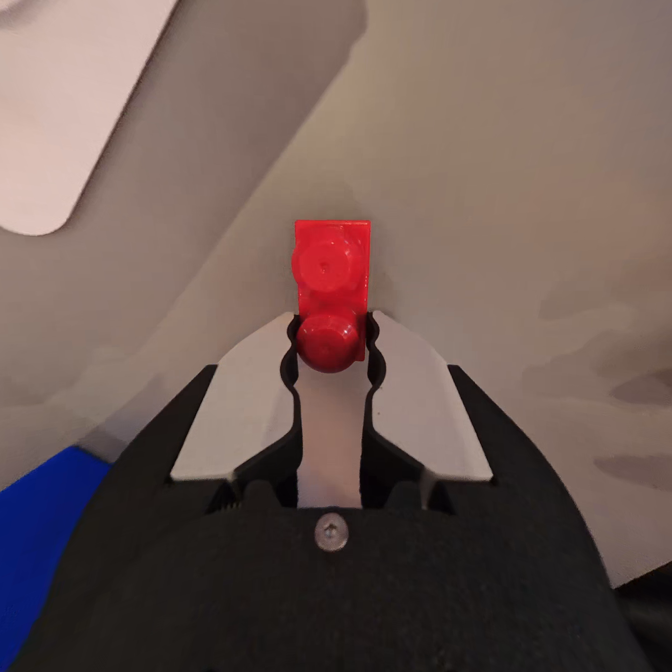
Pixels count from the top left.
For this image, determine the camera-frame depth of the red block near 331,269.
101mm.
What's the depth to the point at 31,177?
142mm.
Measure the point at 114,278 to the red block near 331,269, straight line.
141mm.
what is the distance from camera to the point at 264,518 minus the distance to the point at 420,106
-80mm.
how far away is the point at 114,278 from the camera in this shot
163mm.
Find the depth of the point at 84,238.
155mm.
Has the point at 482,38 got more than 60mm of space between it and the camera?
Yes.
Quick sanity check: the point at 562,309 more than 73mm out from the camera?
Yes.
